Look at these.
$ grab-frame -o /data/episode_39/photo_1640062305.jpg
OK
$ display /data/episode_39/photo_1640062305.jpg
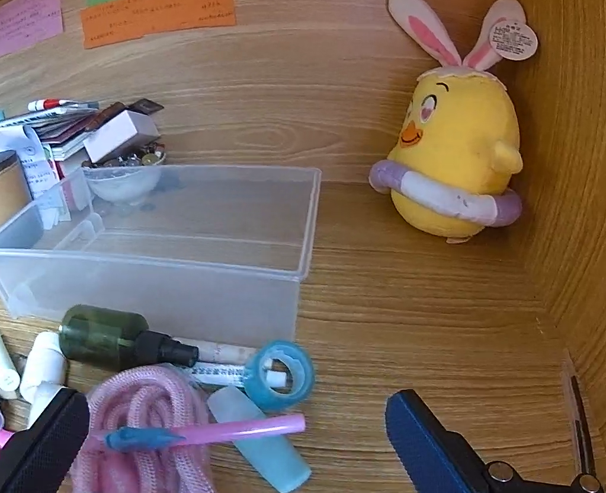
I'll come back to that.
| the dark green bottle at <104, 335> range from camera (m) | 0.20 |
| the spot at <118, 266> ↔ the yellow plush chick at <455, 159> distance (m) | 0.28 |
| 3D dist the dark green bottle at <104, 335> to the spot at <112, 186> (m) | 0.21 |
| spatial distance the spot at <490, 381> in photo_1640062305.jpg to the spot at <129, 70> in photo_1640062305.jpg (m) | 0.51 |
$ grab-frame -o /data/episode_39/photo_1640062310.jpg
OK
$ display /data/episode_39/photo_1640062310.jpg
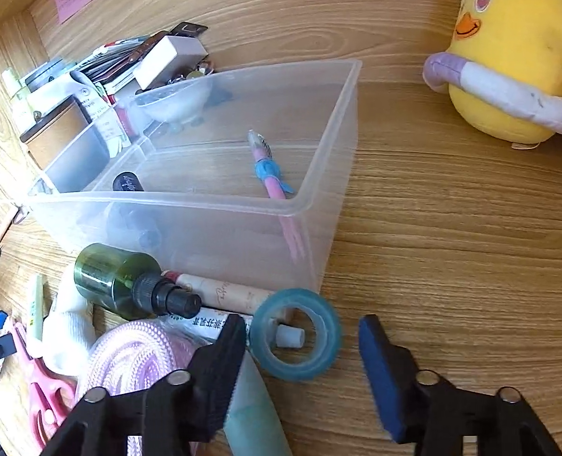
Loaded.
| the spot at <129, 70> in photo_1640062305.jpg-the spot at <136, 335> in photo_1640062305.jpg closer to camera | spot at <136, 335> in photo_1640062305.jpg |
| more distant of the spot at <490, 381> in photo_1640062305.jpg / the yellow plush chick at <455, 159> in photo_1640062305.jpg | yellow plush chick at <455, 159> in photo_1640062305.jpg |
